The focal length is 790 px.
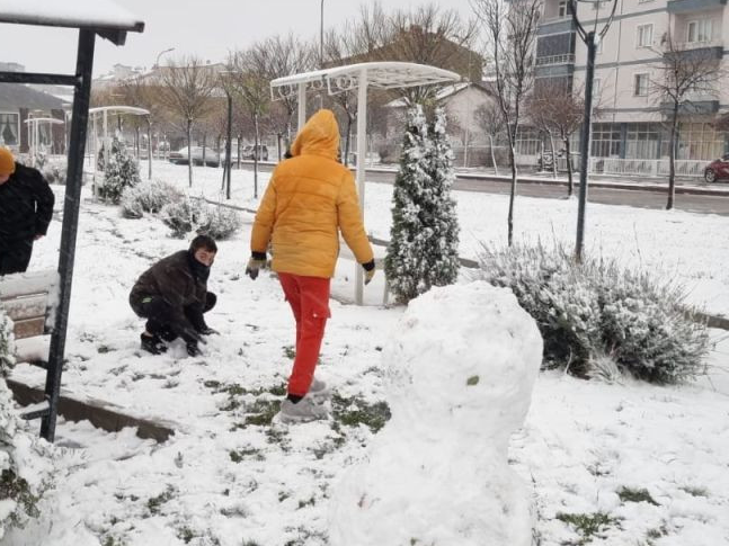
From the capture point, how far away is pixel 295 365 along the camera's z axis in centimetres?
493

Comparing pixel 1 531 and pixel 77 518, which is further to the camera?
pixel 77 518

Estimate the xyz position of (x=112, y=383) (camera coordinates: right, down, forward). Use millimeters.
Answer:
(-1754, 763, 5426)

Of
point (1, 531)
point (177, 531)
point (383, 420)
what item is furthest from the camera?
point (383, 420)

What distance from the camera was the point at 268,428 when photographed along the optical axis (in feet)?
15.4

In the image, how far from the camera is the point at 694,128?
42.2 metres

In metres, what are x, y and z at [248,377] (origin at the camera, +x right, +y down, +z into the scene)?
(-0.84, 0.75, 5.70)

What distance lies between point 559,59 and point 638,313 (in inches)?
1799

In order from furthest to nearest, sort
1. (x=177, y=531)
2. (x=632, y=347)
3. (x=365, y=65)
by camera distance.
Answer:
(x=365, y=65), (x=632, y=347), (x=177, y=531)

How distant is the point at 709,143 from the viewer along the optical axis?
41.5 meters

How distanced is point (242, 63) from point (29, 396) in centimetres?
3785

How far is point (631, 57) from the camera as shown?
45279 millimetres

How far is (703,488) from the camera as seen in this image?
13.3ft

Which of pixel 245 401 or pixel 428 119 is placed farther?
pixel 428 119

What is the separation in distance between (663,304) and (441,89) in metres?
9.36

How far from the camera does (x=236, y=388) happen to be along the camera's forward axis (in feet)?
17.8

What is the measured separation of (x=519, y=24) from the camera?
658 inches

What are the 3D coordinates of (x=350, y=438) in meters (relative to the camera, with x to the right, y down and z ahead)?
(-0.08, 0.95, 4.57)

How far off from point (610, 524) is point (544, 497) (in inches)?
13.6

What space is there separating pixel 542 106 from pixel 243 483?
119 ft

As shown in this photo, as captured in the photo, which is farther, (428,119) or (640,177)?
(640,177)

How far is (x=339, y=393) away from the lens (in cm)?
537

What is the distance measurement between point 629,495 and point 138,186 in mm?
15272
